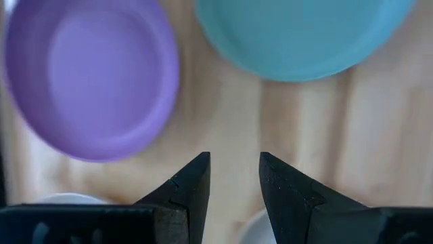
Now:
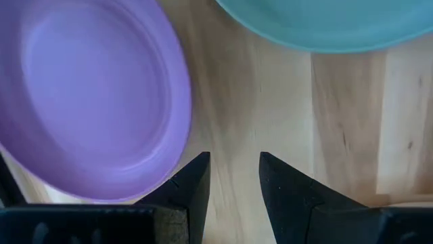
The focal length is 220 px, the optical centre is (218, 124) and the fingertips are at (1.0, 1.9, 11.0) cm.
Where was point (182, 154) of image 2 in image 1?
[159, 134]
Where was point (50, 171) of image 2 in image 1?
[50, 133]
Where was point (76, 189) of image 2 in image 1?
[68, 149]
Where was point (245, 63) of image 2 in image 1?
[216, 78]
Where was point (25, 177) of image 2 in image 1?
[13, 128]
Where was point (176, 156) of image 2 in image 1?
[154, 133]
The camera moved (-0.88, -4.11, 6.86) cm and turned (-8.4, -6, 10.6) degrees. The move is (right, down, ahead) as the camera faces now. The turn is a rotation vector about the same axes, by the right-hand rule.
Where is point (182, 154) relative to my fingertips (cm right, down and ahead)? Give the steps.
Match in image 1: (159, 134)
Lens distortion: small
Corrected for the turn = (159, 134) rotated by (8.4, 6, -10.6) degrees = (183, 110)
Shift in y = 110 - 154 = -44 px
Pixels from centre = 110 - 124 = -14 px
Depth = (focal length * move down - pixels from centre * move ahead) / shift = (220 * (-4.11) - (-14) * 6.86) / (-44) = (-904.2 - (-96.04)) / (-44) = -808.16 / (-44) = 18.4 cm
Right of the camera = (x - centre x) * depth / focal length = (182 - 218) * 18.4 / 220 = -3.0 cm
Down from the camera = (y - centre y) * depth / focal length = (154 - 124) * 18.4 / 220 = 2.5 cm
From the fingertips = (right, down, depth) - fingertips = (-3.0, 2.5, 18.4) - (1.0, 1.9, 11.0) = (-4.0, 0.6, 7.4) cm
Would closing now pinch that exact spot? no
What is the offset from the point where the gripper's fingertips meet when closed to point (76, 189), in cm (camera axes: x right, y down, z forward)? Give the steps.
Match in image 1: (68, 149)
Lens distortion: small
Corrected for the turn = (68, 149) rotated by (8.4, 6, -10.6) degrees = (105, 139)
Shift in y = 139 - 189 = -50 px
Pixels from centre = 139 - 124 = 15 px
Depth = (focal length * move down - pixels from centre * move ahead) / shift = (220 * (-4.11) - 15 * 6.86) / (-50) = (-904.2 - 102.9) / (-50) = -1007.1 / (-50) = 20.1 cm
Right of the camera: about -13.1 cm
Down from the camera: about 6.1 cm
From the fingertips = (right, down, depth) - fingertips = (-13.1, 6.1, 20.1) - (1.0, 1.9, 11.0) = (-14.1, 4.2, 9.1) cm
Would closing now pinch that exact spot? no
